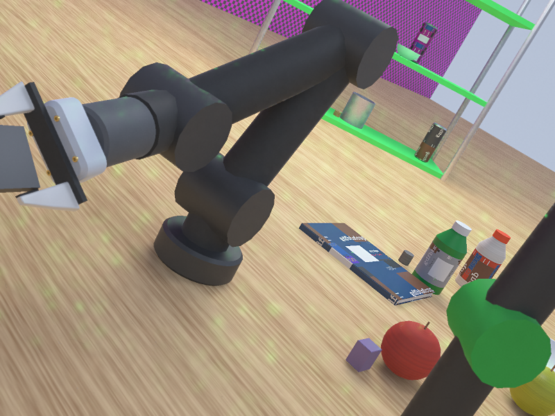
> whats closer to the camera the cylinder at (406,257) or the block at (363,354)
the block
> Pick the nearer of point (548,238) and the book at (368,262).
point (548,238)
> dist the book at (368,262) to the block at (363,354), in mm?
334 mm
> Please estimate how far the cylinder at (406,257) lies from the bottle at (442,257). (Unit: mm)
95 mm
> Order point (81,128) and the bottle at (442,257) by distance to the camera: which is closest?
point (81,128)
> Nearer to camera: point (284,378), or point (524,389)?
point (284,378)
